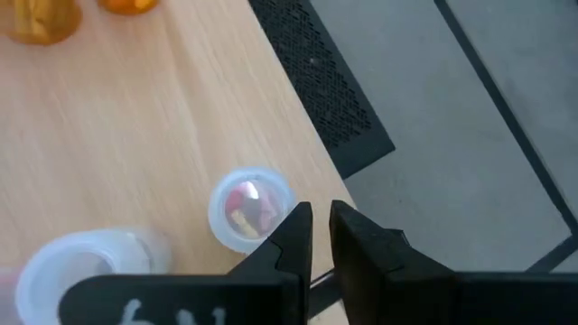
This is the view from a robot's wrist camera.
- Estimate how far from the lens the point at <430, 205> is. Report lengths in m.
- 1.20 metres
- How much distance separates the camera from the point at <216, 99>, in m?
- 0.17 metres
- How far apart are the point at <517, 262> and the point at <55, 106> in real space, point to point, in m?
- 1.58 metres
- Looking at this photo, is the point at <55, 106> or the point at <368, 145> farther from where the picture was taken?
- the point at <368, 145>
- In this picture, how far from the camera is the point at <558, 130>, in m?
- 1.42 metres
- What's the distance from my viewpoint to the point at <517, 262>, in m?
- 1.23 metres
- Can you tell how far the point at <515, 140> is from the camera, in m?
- 1.36 metres
